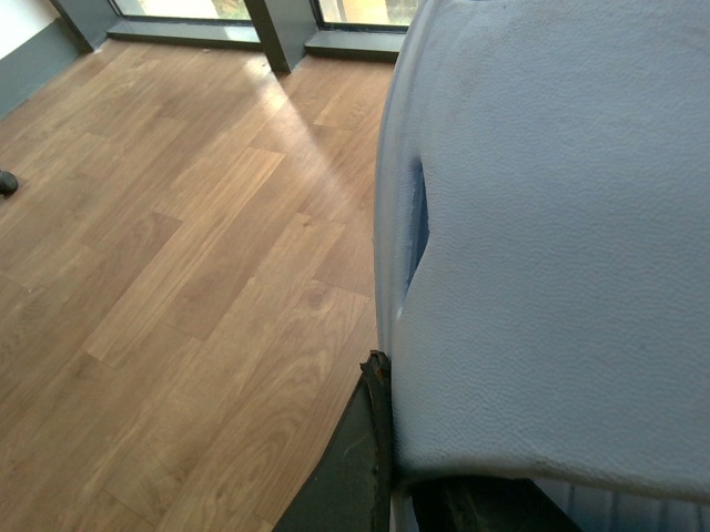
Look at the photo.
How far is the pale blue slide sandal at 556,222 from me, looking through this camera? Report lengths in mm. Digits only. 63
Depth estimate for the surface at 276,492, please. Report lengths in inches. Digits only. 24
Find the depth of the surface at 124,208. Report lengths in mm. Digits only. 1075
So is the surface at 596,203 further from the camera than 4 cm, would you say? yep
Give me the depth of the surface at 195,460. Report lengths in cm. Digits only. 66
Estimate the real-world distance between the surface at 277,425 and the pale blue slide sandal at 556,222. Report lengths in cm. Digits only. 66
